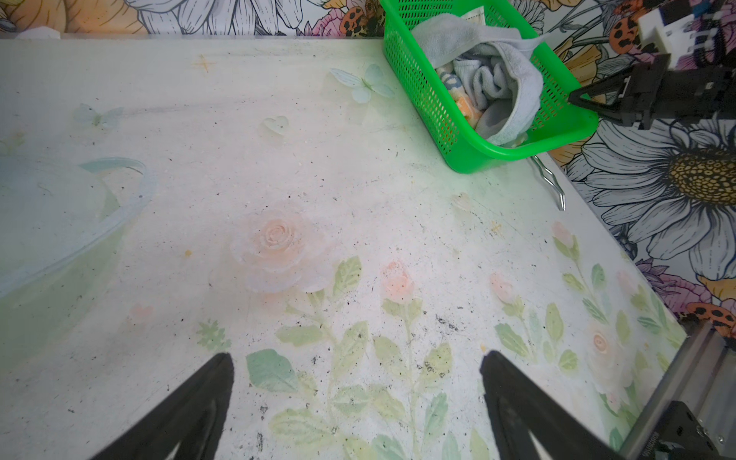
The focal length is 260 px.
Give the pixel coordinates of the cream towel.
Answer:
(449, 79)

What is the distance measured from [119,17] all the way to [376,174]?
41.3cm

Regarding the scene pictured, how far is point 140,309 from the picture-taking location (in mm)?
232

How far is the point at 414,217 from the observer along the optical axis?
366 millimetres

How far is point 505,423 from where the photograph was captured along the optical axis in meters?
0.08

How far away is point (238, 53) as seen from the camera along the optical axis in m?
0.40

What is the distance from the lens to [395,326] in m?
0.29

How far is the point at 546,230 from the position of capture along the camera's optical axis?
436 mm

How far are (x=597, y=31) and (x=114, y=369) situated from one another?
0.84 m

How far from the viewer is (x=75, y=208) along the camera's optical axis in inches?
9.82

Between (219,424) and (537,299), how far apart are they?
0.42m

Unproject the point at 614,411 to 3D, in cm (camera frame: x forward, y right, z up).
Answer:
(33.2, 32.9, -22.8)

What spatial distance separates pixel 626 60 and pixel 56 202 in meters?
0.85

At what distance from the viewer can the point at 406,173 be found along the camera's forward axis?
0.40 m

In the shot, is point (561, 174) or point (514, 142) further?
point (561, 174)

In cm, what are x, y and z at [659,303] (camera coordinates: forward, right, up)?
(44.4, 51.8, -13.2)

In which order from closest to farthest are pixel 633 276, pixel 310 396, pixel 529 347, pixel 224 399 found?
1. pixel 224 399
2. pixel 310 396
3. pixel 529 347
4. pixel 633 276

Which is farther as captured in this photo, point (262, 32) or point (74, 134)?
point (262, 32)
